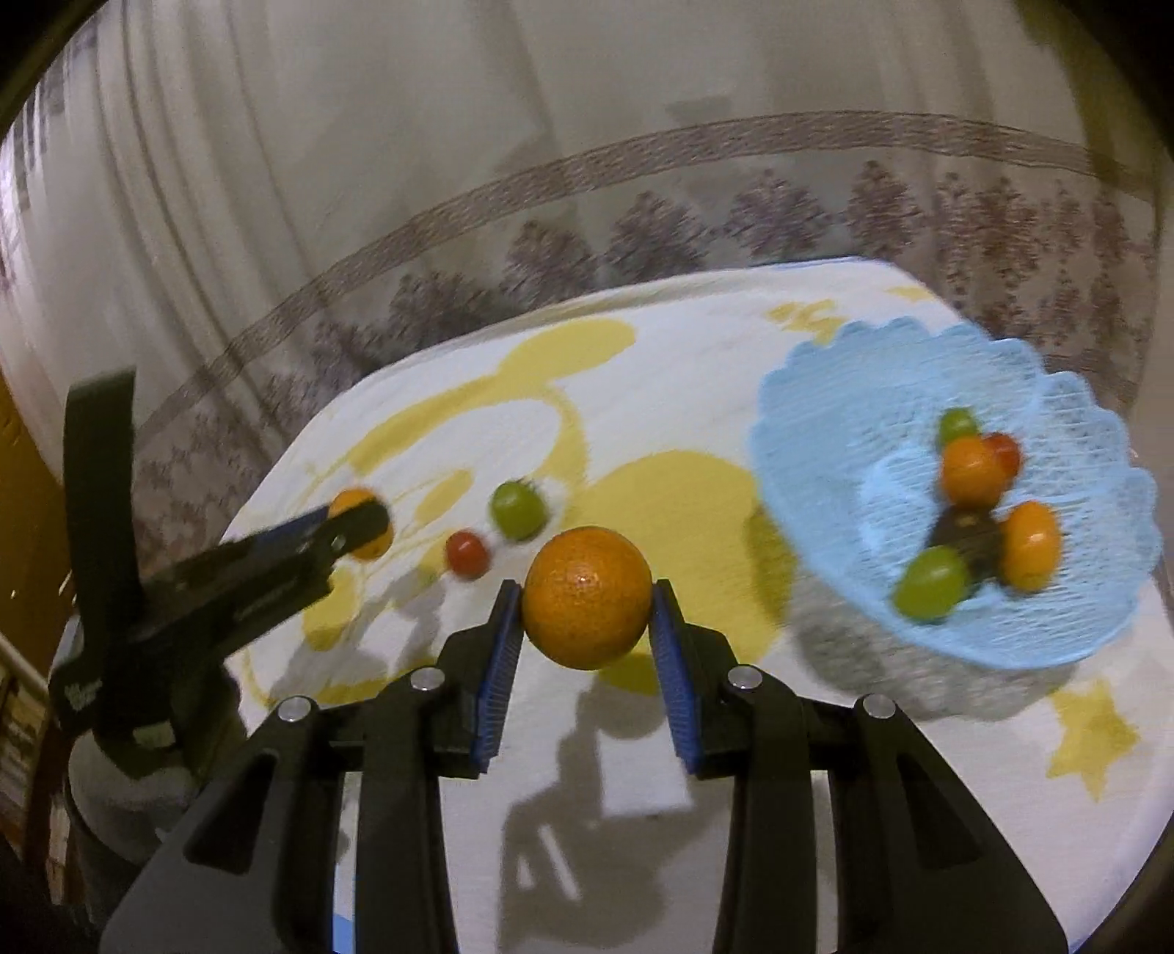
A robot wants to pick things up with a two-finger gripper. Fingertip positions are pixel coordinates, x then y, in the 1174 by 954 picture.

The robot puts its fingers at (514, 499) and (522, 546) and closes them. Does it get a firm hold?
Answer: Yes

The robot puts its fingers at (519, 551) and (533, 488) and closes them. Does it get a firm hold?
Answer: Yes

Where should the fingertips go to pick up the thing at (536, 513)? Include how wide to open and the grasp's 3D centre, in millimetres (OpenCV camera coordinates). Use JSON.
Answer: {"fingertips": [[507, 567], [552, 476]], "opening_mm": 73, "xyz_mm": [-31, 23, 272]}

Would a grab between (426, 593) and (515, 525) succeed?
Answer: No

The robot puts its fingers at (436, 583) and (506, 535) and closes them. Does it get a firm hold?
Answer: No

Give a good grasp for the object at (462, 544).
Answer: [[440, 554], [509, 564]]

